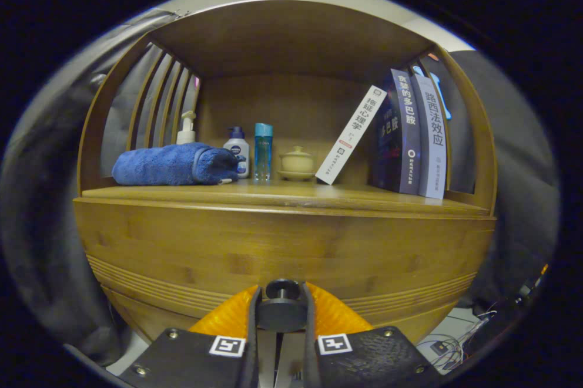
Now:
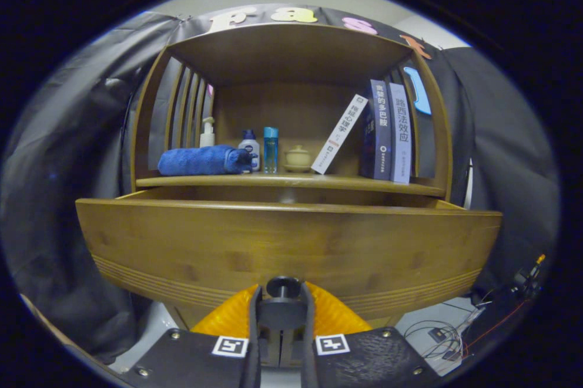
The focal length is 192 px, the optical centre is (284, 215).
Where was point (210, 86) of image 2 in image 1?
[195, 77]
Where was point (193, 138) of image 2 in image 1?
[167, 136]
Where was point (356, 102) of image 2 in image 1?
[373, 95]
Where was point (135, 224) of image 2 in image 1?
moved
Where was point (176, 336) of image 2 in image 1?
on the gripper
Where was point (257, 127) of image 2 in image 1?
[247, 123]
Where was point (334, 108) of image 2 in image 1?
[343, 106]
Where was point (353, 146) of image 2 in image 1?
[362, 149]
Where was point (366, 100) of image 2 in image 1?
[385, 93]
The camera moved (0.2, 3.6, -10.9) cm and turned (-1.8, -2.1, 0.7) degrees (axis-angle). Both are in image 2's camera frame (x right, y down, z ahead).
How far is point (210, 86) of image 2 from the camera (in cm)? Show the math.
In image 1: (195, 77)
Lens distortion: too large to triangulate
Depth ~ 48.0 cm
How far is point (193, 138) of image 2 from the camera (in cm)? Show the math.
In image 1: (167, 136)
Lens distortion: too large to triangulate
Depth ~ 45.1 cm
